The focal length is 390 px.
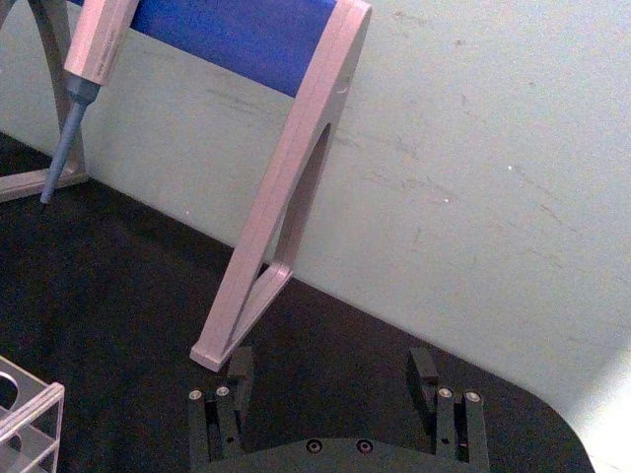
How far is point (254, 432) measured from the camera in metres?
0.278

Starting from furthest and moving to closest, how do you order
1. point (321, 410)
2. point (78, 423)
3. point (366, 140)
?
point (366, 140), point (321, 410), point (78, 423)

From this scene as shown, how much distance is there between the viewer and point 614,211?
350mm

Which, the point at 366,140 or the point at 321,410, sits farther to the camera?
the point at 366,140

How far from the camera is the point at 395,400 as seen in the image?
1.144 feet

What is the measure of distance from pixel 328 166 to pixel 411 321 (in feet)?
0.657

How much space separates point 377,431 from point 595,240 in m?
0.269

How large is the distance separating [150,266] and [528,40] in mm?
396

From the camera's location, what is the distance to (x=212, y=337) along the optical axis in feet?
0.976

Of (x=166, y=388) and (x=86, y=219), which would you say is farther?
(x=86, y=219)

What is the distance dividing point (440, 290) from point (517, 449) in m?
0.161

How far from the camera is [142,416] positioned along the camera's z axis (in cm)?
25.9

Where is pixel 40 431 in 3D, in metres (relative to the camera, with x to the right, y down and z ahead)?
(-0.132, 0.094, 0.186)

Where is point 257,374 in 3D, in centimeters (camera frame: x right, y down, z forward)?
(-4.6, 11.5, 32.1)

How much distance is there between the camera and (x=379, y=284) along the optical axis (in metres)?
0.437

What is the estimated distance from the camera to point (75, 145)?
0.443 m

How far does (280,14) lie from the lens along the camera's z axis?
0.258m

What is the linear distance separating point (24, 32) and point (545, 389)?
727mm

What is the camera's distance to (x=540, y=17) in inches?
12.29

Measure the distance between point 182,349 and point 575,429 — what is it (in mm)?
440

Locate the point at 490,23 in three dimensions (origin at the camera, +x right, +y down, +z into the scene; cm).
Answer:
(14.8, -17.9, 32.2)

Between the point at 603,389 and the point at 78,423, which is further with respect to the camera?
the point at 603,389

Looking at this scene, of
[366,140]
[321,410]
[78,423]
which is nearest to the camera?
[78,423]
